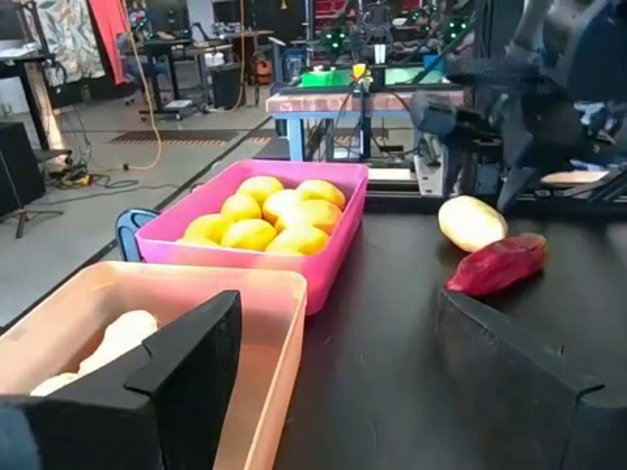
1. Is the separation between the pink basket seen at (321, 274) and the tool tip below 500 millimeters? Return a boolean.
True
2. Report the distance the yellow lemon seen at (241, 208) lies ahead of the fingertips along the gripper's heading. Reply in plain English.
389 millimeters forward.
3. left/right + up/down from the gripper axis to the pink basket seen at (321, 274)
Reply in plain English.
To center the pink basket seen at (321, 274) on the tool axis, the gripper moves 3 millimeters right and 99 millimeters down.
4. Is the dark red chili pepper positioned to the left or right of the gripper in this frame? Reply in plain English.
Right, as far as I can tell.
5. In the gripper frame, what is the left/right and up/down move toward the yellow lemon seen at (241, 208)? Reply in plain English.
It's 89 millimeters left and 83 millimeters down in the gripper's frame.
